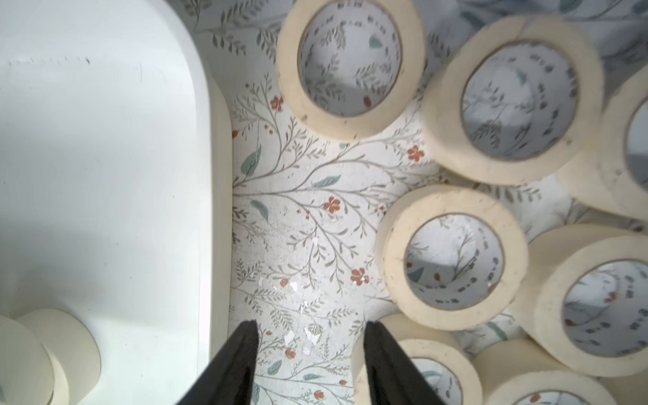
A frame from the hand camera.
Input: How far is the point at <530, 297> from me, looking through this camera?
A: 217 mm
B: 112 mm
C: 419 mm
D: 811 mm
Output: A: 217 mm
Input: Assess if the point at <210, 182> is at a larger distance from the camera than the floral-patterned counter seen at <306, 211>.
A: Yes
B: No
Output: B: No
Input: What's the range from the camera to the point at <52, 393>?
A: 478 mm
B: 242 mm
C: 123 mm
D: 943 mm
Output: B: 242 mm
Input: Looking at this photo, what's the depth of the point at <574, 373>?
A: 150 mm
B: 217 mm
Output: B: 217 mm
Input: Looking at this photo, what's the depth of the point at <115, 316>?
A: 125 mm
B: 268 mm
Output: B: 268 mm
